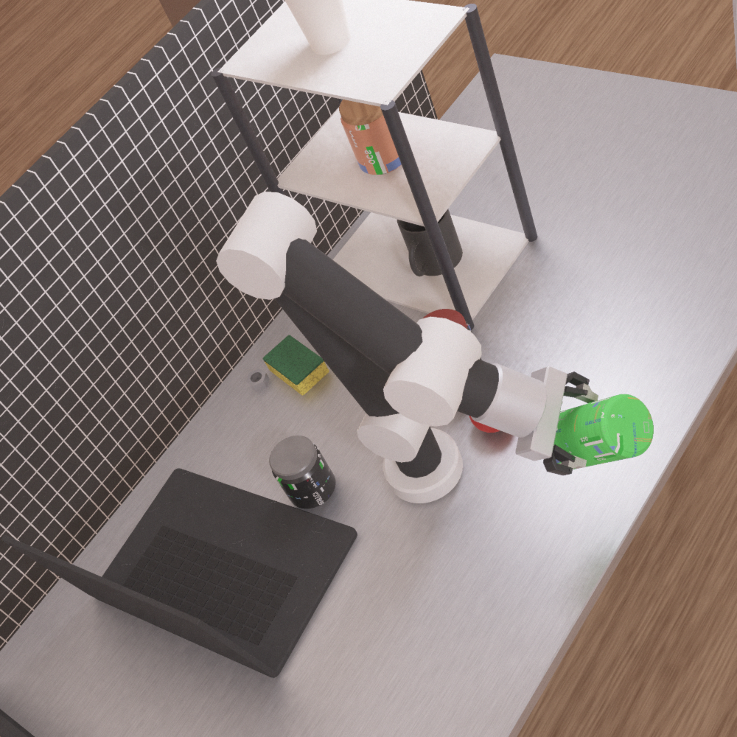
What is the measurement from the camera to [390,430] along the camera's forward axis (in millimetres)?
1465

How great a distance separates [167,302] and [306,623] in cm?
74.9

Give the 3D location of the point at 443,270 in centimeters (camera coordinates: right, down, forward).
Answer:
(11.4, -15.0, 167.0)

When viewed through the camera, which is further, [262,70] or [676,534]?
[676,534]

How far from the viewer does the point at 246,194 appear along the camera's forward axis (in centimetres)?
210.2

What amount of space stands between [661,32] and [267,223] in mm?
2631

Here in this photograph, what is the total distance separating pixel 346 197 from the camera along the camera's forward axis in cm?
171.2

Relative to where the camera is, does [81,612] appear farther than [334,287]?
Yes

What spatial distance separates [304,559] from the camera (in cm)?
158.4

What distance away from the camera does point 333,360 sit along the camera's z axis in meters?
1.406

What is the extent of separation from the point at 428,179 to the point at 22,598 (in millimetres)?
1041

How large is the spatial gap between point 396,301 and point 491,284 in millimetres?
164

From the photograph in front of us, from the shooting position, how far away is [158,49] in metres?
1.838

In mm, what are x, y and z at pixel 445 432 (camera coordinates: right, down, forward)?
(114, 96, 1622)

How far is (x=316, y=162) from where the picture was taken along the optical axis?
5.877 ft

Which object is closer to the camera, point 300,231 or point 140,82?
point 300,231

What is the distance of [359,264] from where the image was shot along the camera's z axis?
194.6 cm
